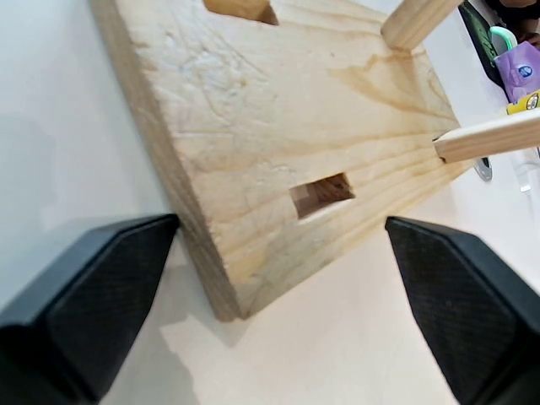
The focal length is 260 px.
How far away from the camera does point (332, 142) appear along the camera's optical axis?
0.367 feet

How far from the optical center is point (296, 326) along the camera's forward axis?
11.1 cm

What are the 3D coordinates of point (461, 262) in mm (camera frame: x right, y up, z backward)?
(44, -11, -60)

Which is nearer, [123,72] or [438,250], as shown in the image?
[438,250]

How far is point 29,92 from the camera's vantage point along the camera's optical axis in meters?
0.080

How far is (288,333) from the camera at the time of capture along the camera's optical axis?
10.8 cm

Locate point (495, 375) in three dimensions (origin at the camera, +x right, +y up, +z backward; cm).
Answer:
(4.5, -3.3, -5.1)

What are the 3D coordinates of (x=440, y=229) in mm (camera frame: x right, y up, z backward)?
(46, -4, -72)

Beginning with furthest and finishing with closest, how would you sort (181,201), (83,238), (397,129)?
1. (397,129)
2. (181,201)
3. (83,238)

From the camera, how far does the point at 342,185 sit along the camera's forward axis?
0.371ft

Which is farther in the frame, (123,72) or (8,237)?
(123,72)

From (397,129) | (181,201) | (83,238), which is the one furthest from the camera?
(397,129)

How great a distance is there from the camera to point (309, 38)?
120 millimetres

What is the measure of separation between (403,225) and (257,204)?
0.161ft

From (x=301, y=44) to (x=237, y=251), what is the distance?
9.9 cm

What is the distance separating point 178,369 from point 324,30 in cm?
16.1

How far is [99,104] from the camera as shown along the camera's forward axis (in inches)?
3.56

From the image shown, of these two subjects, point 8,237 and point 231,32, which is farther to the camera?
point 231,32

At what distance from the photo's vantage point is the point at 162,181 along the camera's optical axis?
9.4cm

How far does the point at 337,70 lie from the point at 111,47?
9.6 cm

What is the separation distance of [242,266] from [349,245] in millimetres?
52

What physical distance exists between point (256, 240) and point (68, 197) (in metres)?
0.059

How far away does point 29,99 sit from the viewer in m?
0.079
